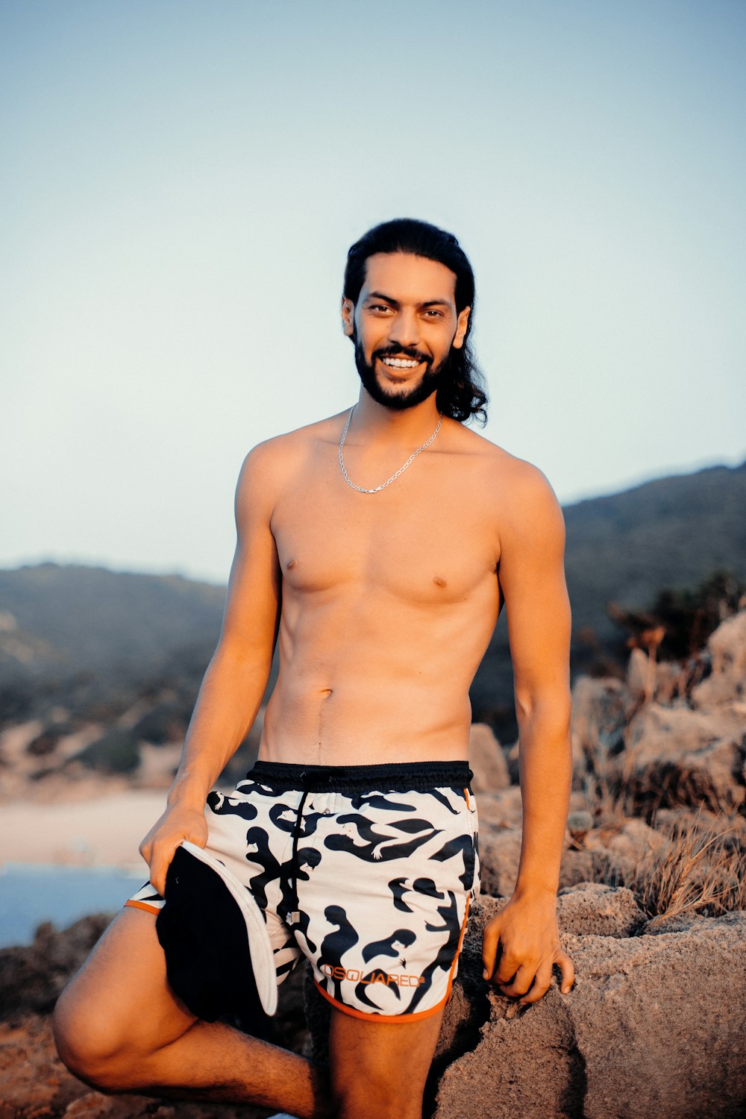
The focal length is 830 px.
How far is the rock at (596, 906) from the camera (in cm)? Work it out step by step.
Edge pixels: (557, 911), (646, 915)
Real span ~ 26.1 cm
Span in pixels = sqrt((646 - 557)**2 + (915 - 911)**2) = 89 px
Depth = focal length * real span / span in pixels = 830 * 26.1 / 89 = 243.4 cm
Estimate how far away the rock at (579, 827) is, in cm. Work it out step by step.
Edge pixels: (580, 810), (580, 844)
Real span ~ 14.6 cm
Span in pixels = 844 - 810 = 34 px
Depth = focal length * real span / span in pixels = 830 * 14.6 / 34 = 356.4 cm
